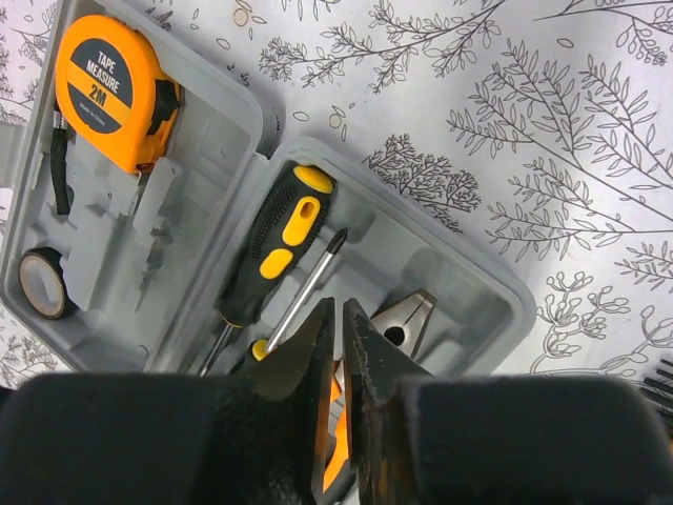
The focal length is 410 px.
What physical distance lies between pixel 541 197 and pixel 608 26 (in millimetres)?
60

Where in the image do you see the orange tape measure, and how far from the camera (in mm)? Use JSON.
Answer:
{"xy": [110, 88], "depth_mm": 183}

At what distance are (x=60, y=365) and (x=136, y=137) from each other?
19.6cm

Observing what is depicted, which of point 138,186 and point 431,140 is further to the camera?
point 138,186

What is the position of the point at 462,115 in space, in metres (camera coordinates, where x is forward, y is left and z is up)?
(0.161, -0.048, 0.056)

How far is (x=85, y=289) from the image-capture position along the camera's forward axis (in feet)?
0.768

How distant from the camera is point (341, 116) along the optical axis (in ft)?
0.582

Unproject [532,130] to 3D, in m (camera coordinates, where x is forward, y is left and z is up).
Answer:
(0.153, -0.072, 0.047)

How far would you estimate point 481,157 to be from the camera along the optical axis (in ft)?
0.531

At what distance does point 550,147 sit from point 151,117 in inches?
6.63

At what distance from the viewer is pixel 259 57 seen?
0.184 meters

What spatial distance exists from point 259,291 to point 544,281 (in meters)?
0.120

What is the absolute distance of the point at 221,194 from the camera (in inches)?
7.92

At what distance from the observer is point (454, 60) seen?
0.515 ft

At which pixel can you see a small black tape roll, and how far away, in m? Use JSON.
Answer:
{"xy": [42, 282], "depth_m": 0.254}

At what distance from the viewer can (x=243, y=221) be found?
181 millimetres

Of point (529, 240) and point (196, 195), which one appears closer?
point (529, 240)

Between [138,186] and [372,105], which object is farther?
[138,186]

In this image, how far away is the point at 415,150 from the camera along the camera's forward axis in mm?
170
